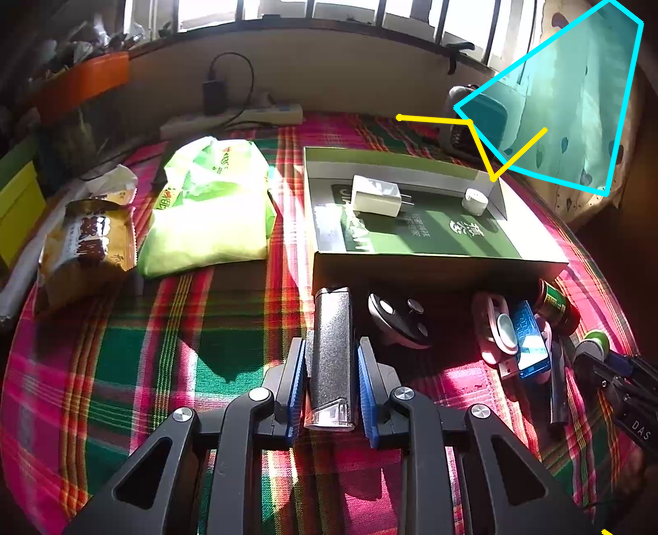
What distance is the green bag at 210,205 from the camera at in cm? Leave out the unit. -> 12.5
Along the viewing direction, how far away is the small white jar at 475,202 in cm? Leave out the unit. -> 22.7
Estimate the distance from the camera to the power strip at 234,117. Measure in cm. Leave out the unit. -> 33.4
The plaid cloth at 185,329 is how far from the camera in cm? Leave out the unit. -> 12.9
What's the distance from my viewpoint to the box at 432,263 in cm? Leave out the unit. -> 13.6
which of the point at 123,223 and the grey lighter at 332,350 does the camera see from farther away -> point at 123,223
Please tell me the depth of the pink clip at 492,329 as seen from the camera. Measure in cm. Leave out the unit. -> 12.9
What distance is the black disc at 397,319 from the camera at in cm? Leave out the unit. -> 12.0
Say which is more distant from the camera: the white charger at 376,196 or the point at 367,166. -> point at 367,166
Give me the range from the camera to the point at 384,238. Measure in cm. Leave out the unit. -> 19.1
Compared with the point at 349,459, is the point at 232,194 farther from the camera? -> Yes
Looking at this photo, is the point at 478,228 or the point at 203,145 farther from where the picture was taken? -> point at 478,228
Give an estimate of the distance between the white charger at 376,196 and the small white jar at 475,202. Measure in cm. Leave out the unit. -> 12.0
